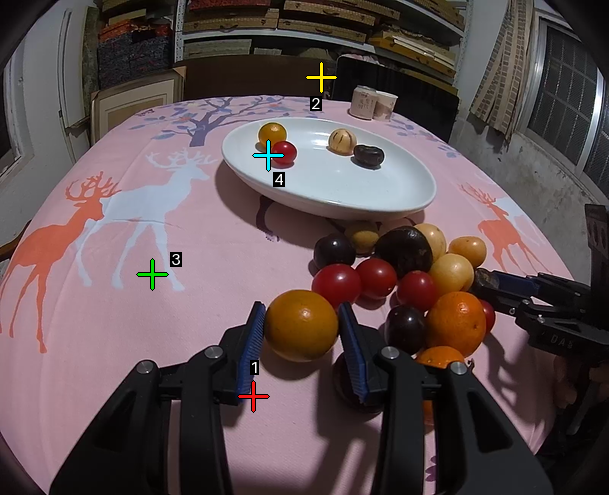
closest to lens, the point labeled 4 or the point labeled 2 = The point labeled 4.
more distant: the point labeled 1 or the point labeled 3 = The point labeled 3.
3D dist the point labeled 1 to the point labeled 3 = 0.11 metres.
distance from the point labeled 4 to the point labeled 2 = 1.24 metres.
